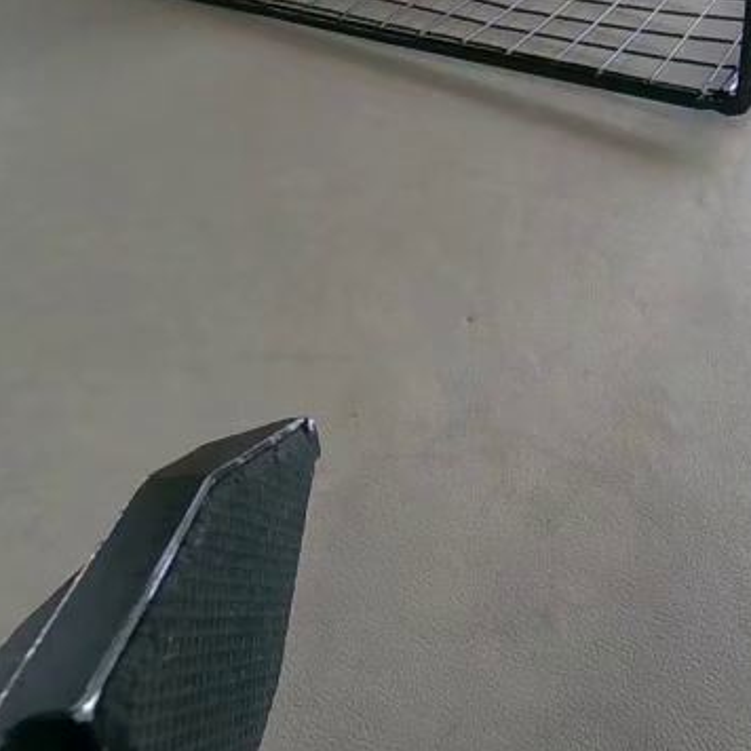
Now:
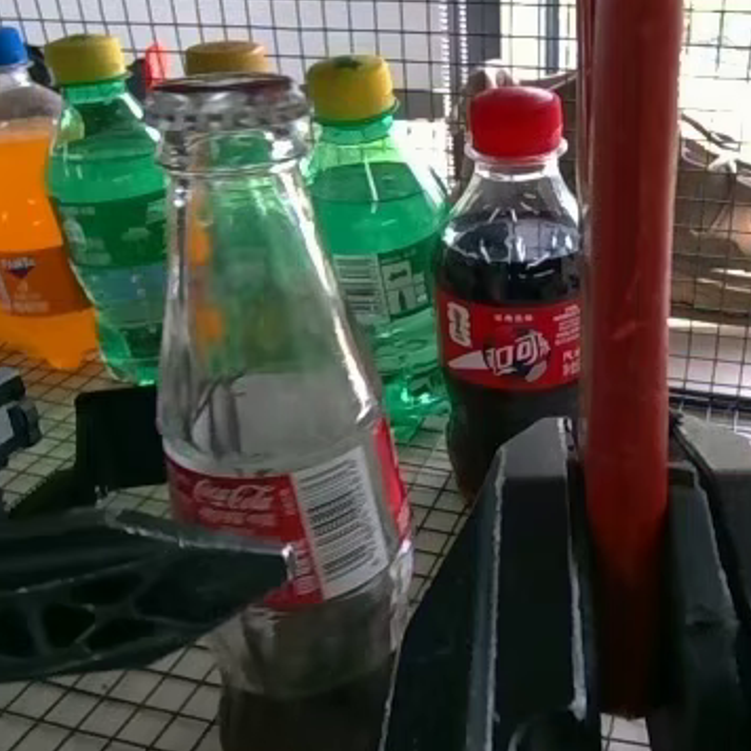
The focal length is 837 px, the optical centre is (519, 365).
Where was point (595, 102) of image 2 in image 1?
moved
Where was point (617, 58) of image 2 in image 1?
moved
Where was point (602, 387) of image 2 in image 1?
moved
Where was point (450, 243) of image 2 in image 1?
out of view
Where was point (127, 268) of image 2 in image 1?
out of view
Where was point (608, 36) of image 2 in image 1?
moved
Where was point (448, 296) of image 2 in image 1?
out of view
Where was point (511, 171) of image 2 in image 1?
out of view
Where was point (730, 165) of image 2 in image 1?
out of view
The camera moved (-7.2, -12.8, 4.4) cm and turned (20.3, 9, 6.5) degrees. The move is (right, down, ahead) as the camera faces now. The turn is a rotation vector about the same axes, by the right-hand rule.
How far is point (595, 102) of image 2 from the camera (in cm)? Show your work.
Match in image 1: it moved, so can't triangulate
Depth ≈ 6.5 cm
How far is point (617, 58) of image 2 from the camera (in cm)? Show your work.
Match in image 1: it moved, so can't triangulate
Depth ≈ 6.2 cm
